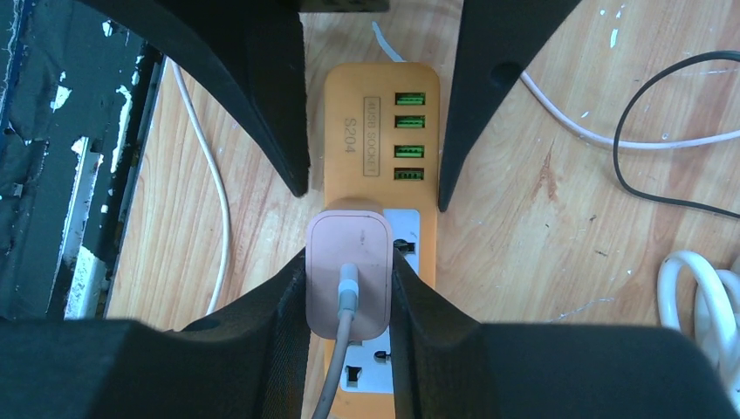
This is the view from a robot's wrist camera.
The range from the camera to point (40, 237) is 8.0 inches.
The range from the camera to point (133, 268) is 7.9 inches.
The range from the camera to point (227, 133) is 7.5 inches.
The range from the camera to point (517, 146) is 7.3 inches.
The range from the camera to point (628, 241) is 7.4 inches.
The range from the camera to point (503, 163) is 7.4 inches.
